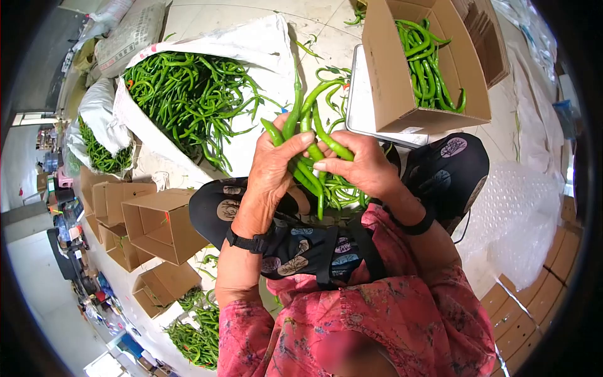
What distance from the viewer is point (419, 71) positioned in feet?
1.097

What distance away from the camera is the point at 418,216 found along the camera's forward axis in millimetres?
229

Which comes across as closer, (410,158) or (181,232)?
(410,158)

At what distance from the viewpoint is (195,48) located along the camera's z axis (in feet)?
1.650

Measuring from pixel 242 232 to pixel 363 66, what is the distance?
0.608 m

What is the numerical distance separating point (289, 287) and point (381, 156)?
0.343 metres

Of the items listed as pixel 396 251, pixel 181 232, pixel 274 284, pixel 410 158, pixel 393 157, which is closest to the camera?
pixel 396 251

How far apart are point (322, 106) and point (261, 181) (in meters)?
0.502

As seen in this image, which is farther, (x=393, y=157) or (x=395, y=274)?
(x=393, y=157)

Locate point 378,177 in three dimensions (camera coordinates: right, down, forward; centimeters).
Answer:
(10.7, 0.0, 23.0)

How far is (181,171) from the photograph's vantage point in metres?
0.842

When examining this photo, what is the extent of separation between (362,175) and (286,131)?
116 mm

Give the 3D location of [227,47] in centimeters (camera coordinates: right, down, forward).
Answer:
(-22.7, -44.1, 51.6)

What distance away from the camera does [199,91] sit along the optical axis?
0.725 metres

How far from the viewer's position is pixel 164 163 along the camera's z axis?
0.892 metres

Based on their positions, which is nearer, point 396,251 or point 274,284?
point 396,251

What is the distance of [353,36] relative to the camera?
61.1 centimetres

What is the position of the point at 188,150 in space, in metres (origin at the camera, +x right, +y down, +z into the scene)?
(-0.441, -0.116, 0.717)

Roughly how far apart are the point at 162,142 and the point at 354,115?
2.243ft

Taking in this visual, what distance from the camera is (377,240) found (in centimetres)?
35.6

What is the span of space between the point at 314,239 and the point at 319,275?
141 millimetres

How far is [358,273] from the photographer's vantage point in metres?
0.310

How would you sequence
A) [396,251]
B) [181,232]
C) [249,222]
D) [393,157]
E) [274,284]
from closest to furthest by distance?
[249,222]
[396,251]
[274,284]
[181,232]
[393,157]
